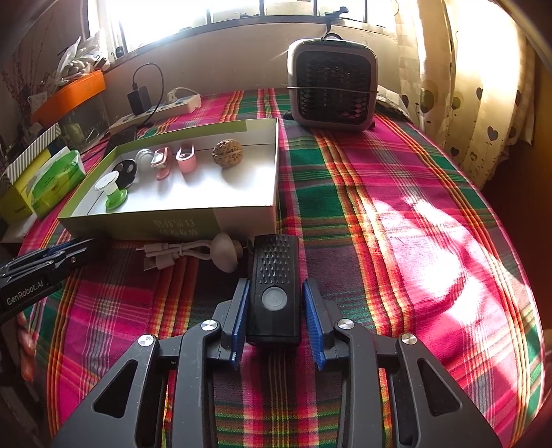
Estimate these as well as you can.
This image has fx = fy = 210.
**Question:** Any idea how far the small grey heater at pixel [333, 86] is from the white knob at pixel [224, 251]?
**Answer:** 9.3 inches

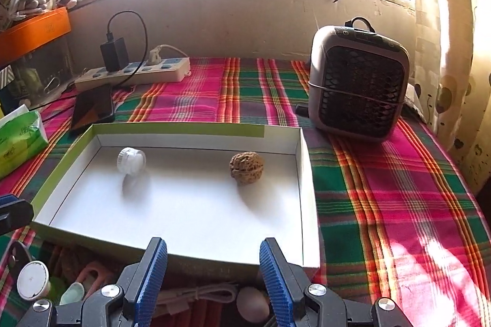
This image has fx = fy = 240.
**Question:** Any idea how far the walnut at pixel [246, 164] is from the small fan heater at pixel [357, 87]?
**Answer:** 6.0 inches

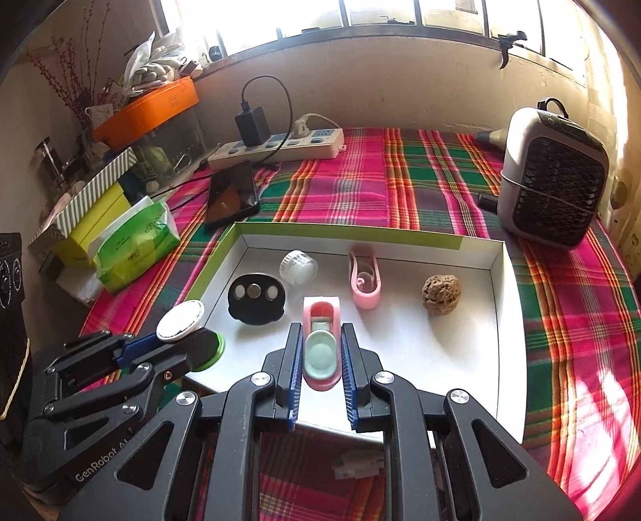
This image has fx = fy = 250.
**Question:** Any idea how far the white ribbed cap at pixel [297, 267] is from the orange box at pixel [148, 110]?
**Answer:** 17.7 inches

